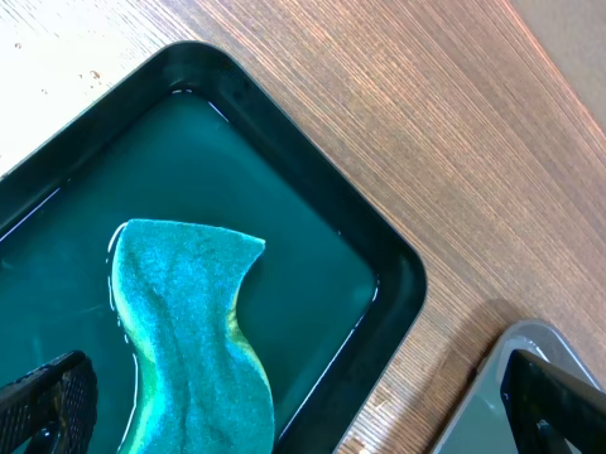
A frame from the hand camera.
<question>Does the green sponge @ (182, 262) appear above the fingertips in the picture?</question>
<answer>Yes</answer>
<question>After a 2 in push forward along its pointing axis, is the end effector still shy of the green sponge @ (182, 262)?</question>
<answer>Yes</answer>
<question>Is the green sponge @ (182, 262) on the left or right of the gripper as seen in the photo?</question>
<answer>Left</answer>
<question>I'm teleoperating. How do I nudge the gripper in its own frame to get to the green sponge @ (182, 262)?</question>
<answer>2.1 in to the left, 0.9 in down, 3.5 in forward</answer>
